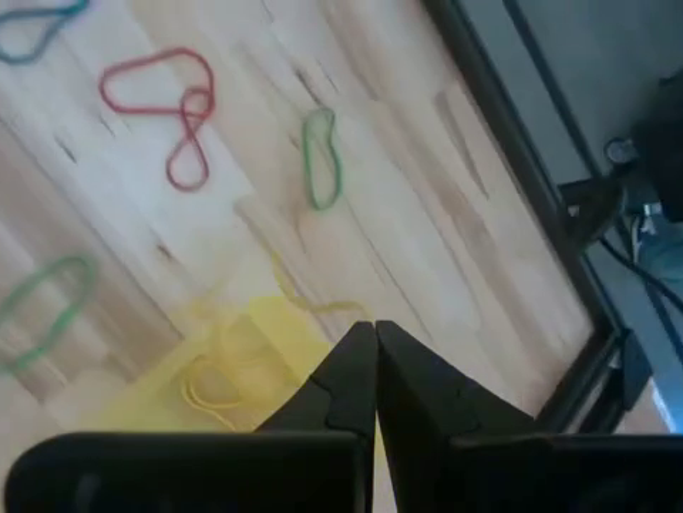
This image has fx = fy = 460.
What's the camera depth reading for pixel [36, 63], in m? 0.254 m
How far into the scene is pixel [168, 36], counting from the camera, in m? 0.291 m
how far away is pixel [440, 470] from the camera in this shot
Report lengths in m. 0.062 m
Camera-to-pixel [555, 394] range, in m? 0.454 m
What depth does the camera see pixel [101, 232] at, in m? 0.265 m
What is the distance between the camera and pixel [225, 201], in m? 0.304 m
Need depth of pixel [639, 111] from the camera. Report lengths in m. 2.121 m
